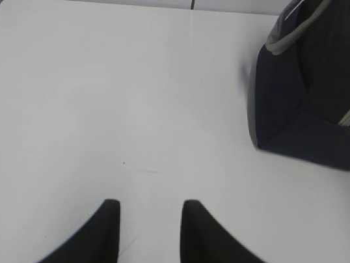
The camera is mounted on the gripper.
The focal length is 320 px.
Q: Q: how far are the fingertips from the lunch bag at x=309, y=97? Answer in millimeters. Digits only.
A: 329
